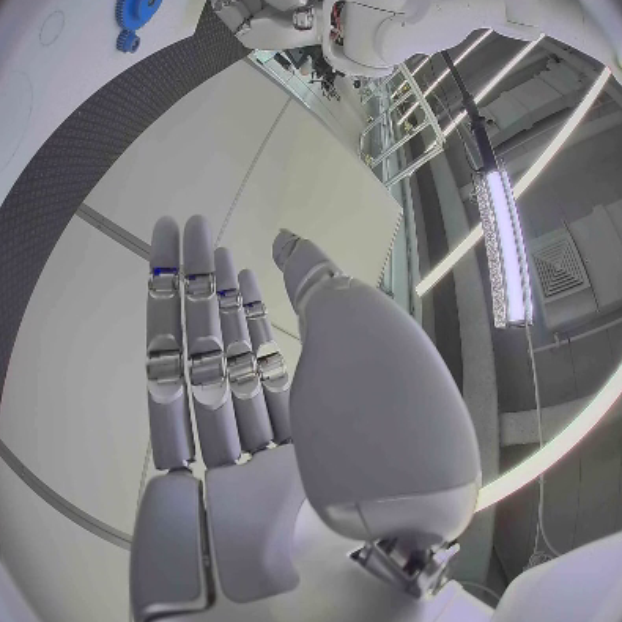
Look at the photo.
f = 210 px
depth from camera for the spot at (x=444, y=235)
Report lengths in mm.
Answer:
Its depth is about 2388 mm.
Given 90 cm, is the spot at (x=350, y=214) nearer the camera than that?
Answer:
no
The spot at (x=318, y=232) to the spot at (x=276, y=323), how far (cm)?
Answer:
approx 49.0 cm
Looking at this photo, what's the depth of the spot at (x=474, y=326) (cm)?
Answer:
I'd say 185.4 cm.
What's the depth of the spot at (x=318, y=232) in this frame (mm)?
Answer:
The spot at (x=318, y=232) sits about 1218 mm away.
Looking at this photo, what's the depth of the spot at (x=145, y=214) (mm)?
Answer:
Its depth is about 814 mm.
